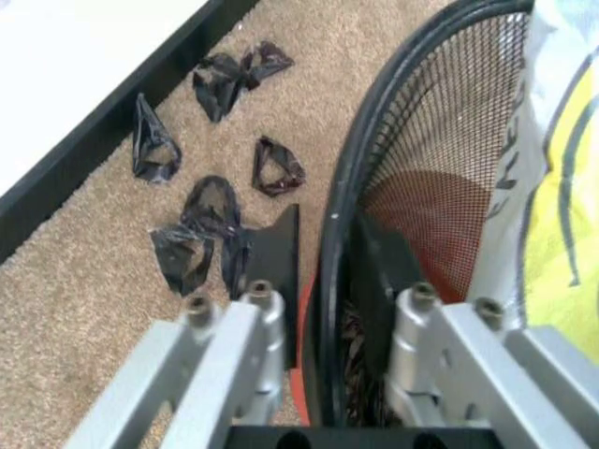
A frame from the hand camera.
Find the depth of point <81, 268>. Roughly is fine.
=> About 32 centimeters
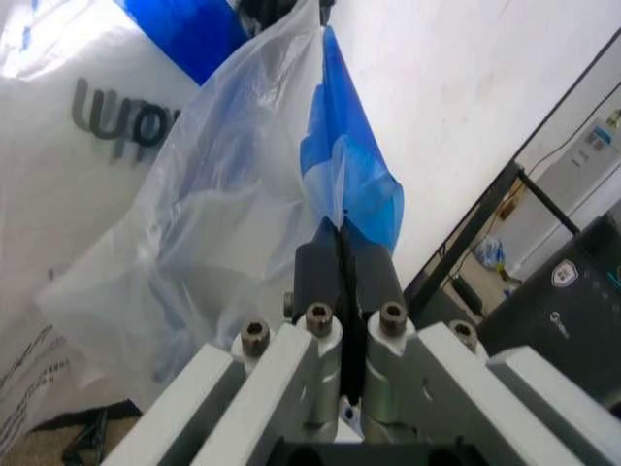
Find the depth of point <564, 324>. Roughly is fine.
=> About 61 centimeters
